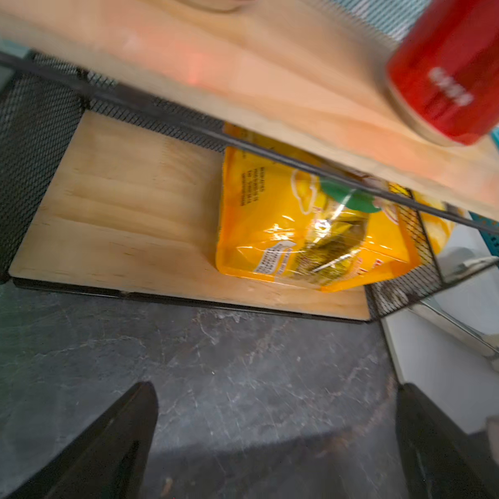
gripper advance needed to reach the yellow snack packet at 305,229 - 0.13 m
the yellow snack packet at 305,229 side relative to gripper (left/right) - right
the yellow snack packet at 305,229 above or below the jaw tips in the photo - above
